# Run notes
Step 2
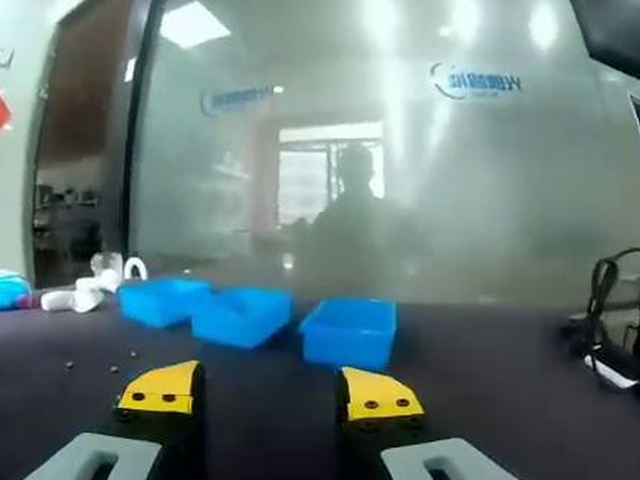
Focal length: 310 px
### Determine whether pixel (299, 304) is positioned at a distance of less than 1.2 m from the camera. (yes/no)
yes

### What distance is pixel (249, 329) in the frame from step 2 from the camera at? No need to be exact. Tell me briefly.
0.41 m from the camera.

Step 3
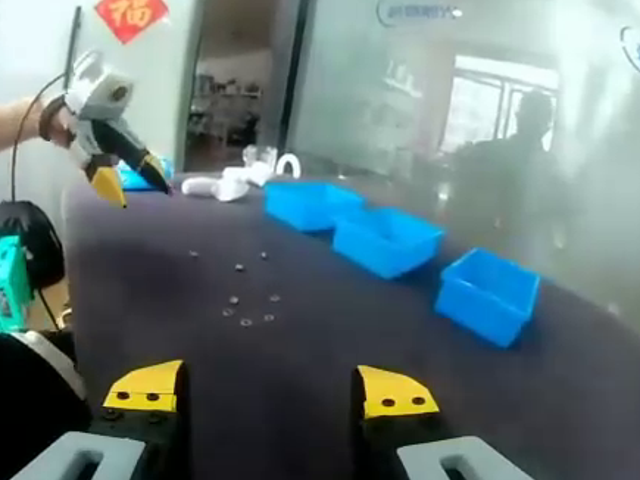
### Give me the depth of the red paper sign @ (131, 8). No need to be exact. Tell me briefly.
About 1.10 m.

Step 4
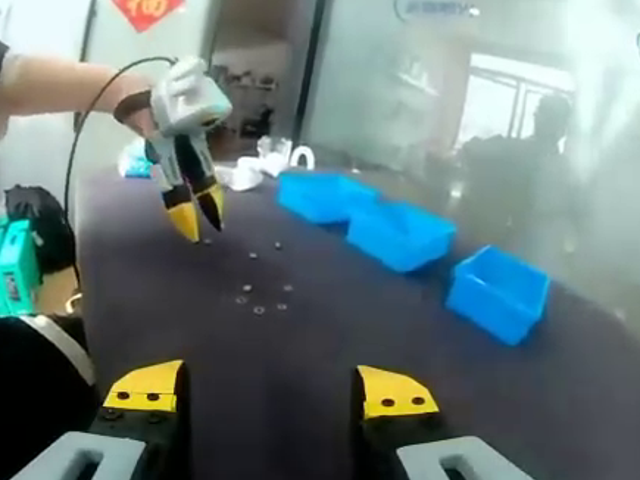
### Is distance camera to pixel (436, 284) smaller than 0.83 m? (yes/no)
yes

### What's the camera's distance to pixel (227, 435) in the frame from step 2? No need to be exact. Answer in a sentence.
It's roughly 0.22 m from the lens.

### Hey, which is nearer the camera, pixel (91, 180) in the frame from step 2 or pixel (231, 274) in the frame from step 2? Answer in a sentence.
Pixel (231, 274) in the frame from step 2 is in front.

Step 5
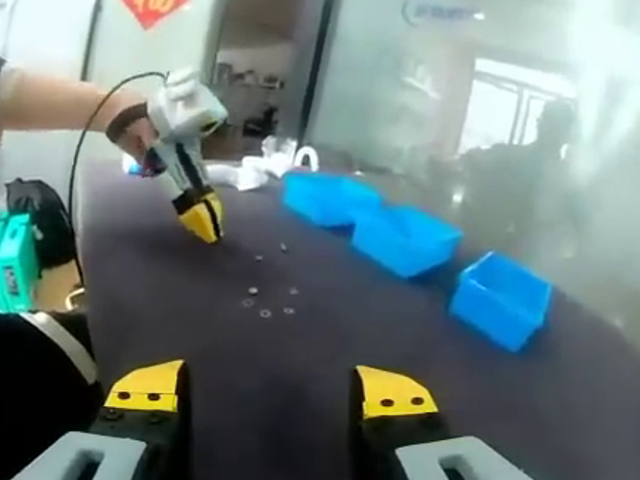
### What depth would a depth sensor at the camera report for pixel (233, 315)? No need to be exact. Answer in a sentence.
It's 0.26 m away.

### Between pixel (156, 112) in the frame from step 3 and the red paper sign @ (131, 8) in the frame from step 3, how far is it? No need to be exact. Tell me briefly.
Approximately 0.66 m.

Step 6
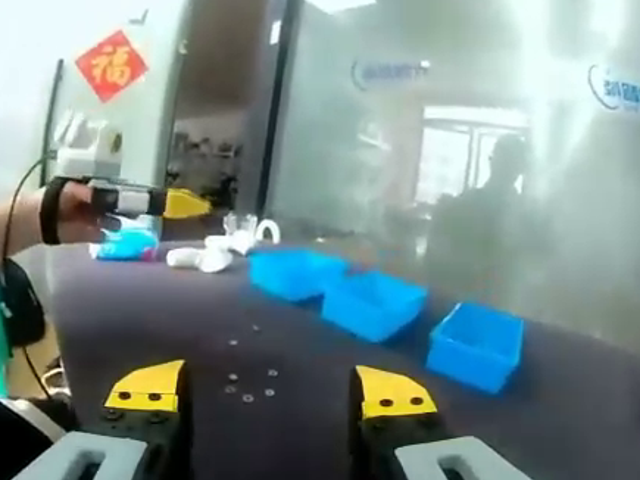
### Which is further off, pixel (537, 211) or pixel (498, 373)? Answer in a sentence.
It's pixel (537, 211).

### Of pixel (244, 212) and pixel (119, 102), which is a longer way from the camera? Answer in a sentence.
That would be pixel (119, 102).

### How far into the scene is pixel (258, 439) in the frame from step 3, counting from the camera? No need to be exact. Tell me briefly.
Depth: 0.17 m.

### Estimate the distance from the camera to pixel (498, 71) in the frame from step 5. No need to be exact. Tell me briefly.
Roughly 0.54 m from the viewpoint.

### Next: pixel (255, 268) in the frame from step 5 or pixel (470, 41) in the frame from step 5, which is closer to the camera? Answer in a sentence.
Pixel (255, 268) in the frame from step 5 is nearer.

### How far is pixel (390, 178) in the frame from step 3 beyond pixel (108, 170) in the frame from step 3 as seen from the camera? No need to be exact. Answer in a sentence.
Depth difference is 0.52 m.

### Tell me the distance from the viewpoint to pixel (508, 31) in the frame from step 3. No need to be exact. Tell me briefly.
Depth: 0.47 m.

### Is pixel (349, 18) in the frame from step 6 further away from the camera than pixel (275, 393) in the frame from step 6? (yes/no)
yes

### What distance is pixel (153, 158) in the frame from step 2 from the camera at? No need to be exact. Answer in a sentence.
The depth is 0.86 m.

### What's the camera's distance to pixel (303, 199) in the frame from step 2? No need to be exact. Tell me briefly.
Close to 0.75 m.

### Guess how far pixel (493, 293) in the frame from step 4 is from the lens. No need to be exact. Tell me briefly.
0.31 m.

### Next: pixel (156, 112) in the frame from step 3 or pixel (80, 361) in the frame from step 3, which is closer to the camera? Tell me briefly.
Pixel (80, 361) in the frame from step 3, it seems.

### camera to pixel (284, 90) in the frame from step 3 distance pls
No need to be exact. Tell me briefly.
0.91 m.

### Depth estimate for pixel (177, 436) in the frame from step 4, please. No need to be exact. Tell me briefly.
Roughly 0.06 m.

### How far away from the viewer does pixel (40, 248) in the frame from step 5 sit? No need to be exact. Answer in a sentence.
The camera is 1.08 m from pixel (40, 248) in the frame from step 5.

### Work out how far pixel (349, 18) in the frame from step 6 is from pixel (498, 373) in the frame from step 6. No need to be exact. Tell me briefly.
Best guess: 0.96 m.

